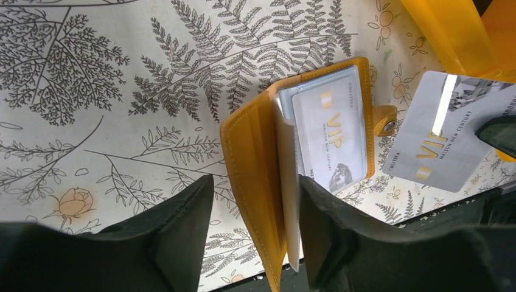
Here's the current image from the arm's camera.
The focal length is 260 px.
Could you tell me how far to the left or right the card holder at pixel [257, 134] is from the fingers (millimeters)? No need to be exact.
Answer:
About 1 mm to the right, I think.
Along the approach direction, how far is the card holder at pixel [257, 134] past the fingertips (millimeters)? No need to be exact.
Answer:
I'd say 9 mm.
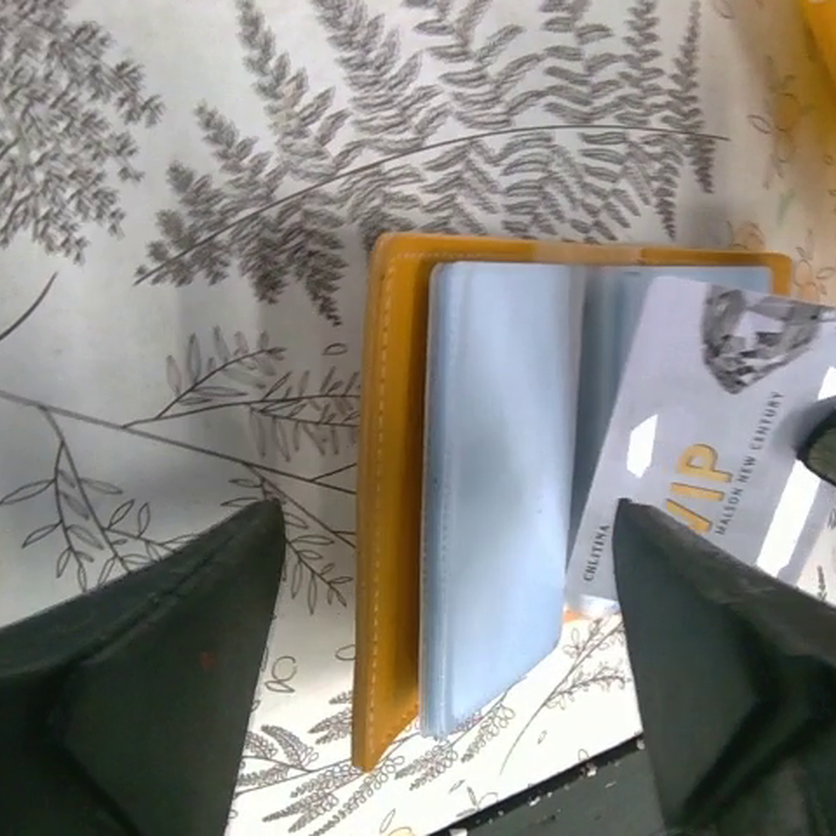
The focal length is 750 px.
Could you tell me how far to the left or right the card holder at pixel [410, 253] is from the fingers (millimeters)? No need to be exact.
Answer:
About 7 mm to the left, I think.
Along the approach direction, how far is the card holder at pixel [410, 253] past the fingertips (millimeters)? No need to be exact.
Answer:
I'd say 27 mm.
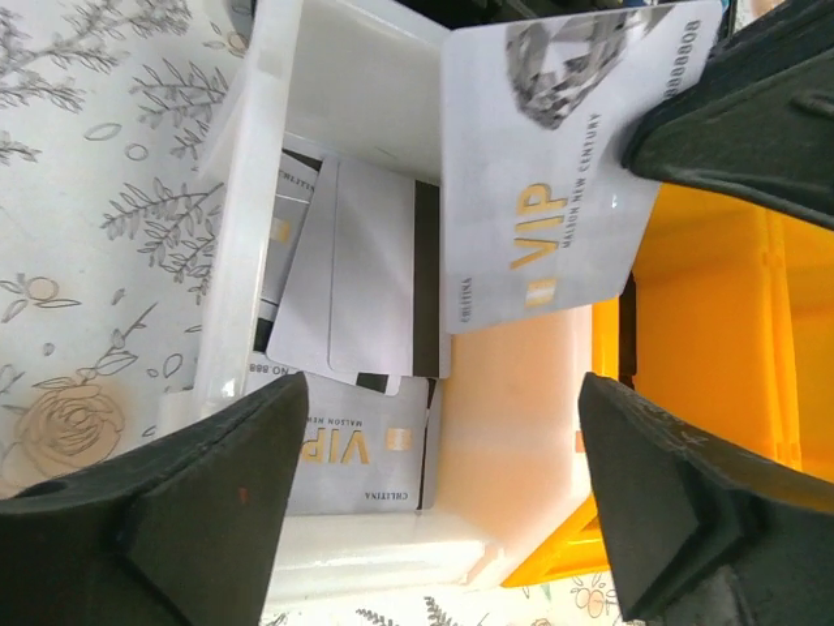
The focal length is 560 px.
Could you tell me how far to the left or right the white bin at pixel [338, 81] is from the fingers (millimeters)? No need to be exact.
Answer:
About 36 mm to the left, I think.
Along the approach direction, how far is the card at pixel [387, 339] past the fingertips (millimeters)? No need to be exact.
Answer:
I'd say 56 mm.
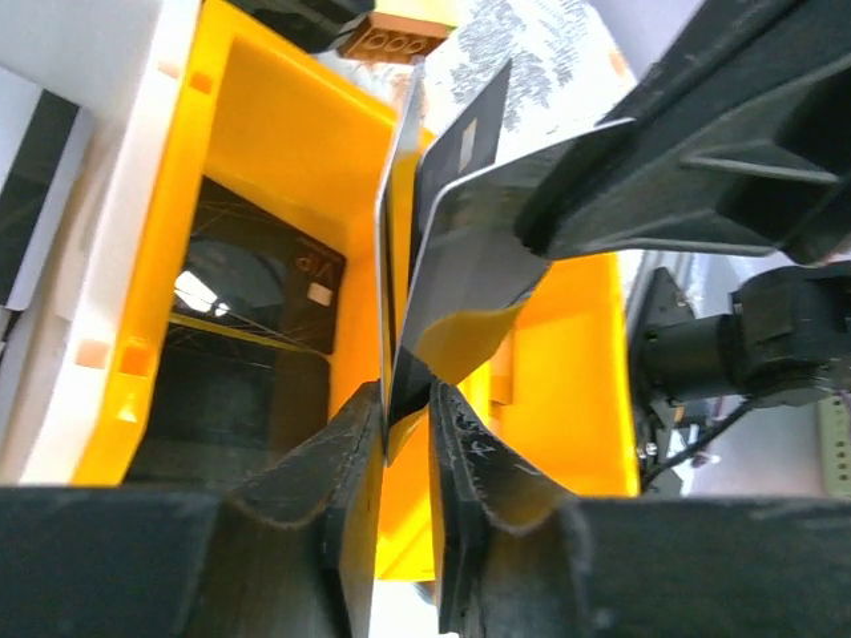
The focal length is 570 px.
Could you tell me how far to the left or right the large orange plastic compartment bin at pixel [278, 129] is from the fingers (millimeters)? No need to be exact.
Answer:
About 53 mm to the left, I think.
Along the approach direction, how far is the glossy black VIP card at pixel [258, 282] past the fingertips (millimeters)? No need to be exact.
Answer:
I'd say 94 mm.
